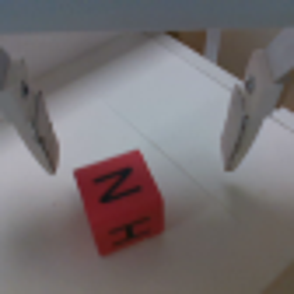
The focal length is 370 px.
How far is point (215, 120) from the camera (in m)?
0.24
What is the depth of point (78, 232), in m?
0.20
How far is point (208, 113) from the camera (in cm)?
24.0
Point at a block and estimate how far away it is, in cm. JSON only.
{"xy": [127, 204], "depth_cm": 15.5}
